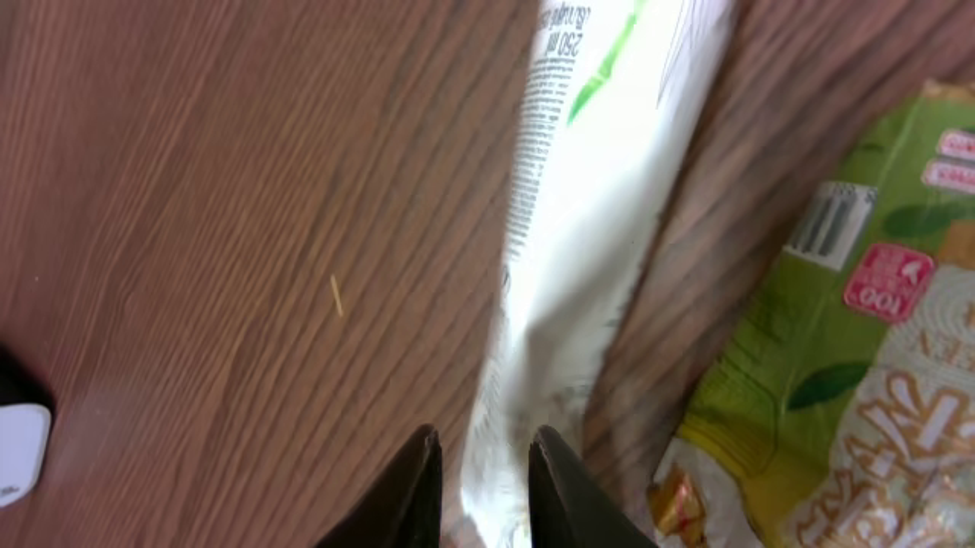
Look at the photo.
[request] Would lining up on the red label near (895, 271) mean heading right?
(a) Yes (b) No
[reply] (a) Yes
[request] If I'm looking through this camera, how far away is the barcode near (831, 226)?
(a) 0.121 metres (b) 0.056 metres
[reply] (a) 0.121 metres
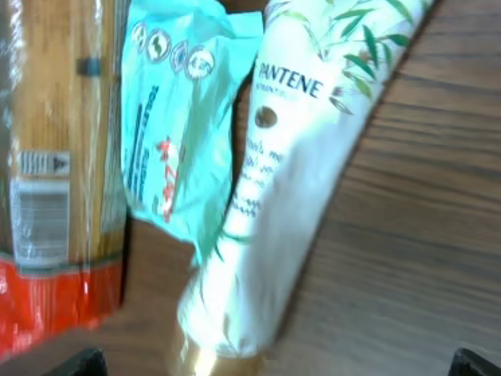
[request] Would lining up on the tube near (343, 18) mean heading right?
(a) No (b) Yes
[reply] (b) Yes
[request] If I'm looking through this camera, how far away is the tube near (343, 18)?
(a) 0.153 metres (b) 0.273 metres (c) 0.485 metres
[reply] (a) 0.153 metres
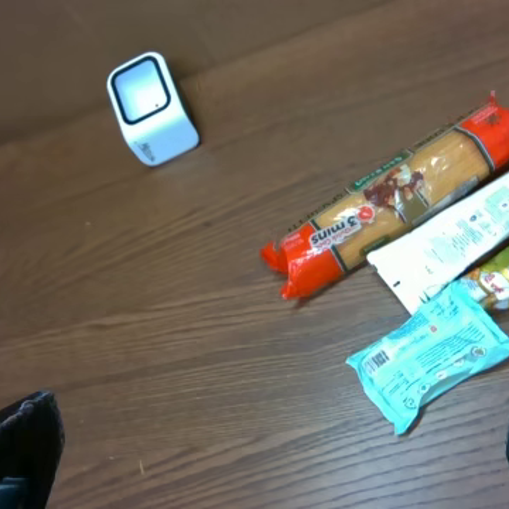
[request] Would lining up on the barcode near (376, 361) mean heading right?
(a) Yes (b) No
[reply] (a) Yes
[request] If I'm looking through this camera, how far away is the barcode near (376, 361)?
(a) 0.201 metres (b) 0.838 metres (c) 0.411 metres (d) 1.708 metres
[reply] (c) 0.411 metres
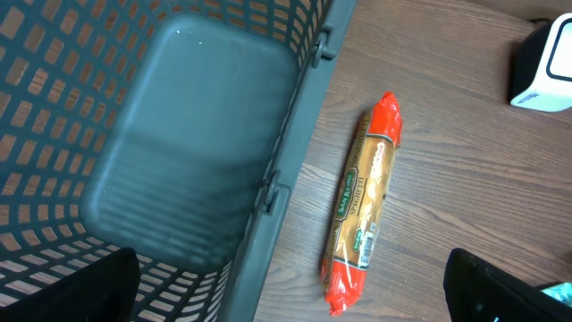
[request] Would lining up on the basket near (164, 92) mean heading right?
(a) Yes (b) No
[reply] (b) No
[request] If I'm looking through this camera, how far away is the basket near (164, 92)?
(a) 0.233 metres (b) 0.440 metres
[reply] (b) 0.440 metres
